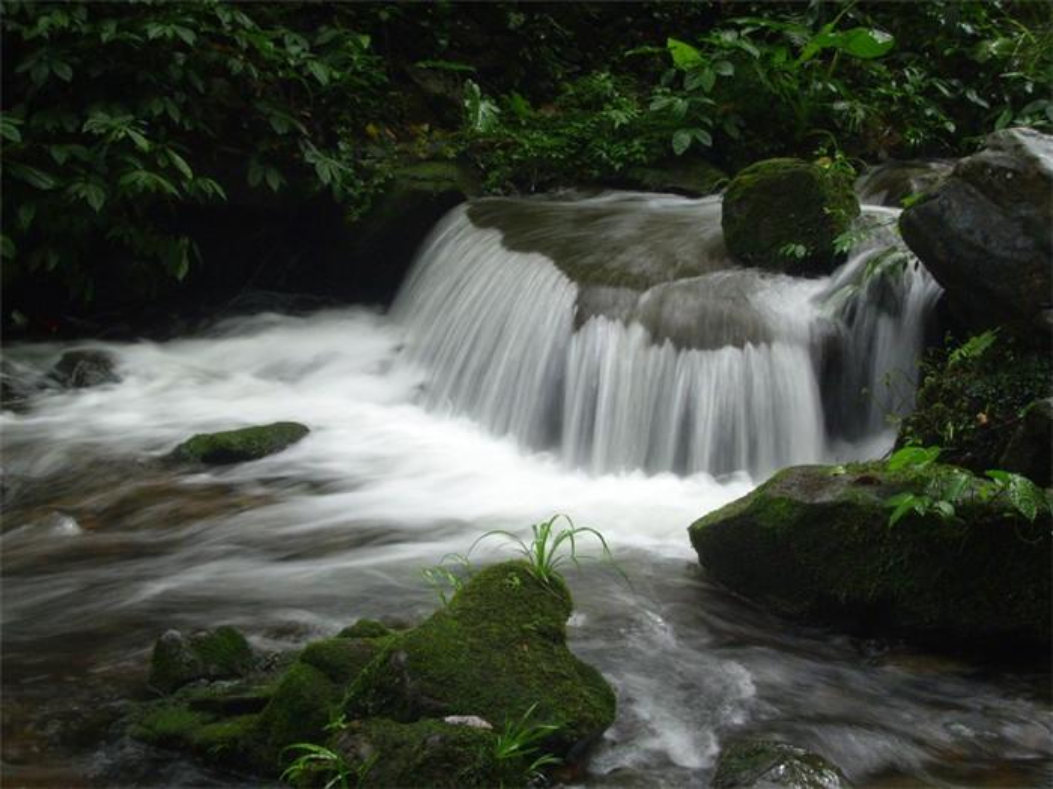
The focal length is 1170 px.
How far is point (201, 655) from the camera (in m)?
3.59
